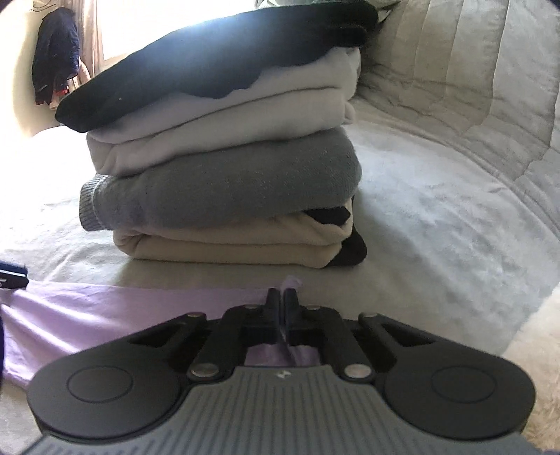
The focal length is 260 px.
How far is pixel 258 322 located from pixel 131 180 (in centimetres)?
12.9

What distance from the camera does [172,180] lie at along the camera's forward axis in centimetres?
14.5

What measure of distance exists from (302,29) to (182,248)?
162 mm

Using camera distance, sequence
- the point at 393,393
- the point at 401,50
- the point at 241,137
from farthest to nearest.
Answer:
the point at 401,50, the point at 241,137, the point at 393,393

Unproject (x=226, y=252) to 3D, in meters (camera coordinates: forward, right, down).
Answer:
(0.183, -0.039, 0.015)

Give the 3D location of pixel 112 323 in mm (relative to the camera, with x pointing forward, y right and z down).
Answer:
(148, -121, 65)

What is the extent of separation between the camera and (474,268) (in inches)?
6.42

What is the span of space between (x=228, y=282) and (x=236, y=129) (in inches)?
4.12

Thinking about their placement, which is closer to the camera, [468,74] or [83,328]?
[83,328]

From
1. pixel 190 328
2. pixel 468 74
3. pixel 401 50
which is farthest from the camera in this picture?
pixel 401 50

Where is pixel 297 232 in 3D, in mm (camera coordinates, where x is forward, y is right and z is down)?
(165, 10, 0)

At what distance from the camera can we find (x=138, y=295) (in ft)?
0.56

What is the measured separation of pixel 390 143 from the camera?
1.194 feet

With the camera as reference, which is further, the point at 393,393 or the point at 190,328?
the point at 190,328

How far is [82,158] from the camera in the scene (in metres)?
0.49

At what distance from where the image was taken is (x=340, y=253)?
0.18m

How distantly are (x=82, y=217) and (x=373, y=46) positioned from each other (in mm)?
915

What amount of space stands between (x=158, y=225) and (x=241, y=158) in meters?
0.08

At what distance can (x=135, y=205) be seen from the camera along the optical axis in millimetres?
154

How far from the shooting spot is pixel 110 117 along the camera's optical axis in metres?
0.11

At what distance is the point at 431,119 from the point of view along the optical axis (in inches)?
16.06

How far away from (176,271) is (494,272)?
0.26 meters
